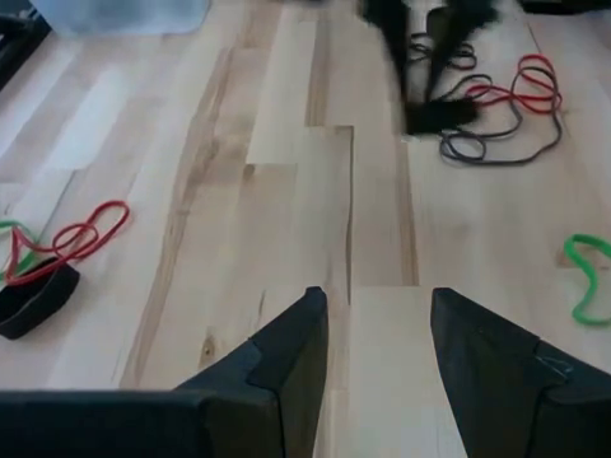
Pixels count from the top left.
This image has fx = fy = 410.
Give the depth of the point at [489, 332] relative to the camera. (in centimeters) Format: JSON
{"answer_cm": 7.5}
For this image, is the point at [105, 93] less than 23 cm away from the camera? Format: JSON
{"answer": false}
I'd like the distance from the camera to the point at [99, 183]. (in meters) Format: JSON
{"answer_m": 0.347}
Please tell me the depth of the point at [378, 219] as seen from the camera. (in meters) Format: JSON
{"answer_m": 0.290}
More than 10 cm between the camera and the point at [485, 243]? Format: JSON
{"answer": true}
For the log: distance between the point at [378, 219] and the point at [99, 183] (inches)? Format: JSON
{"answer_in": 8.9}
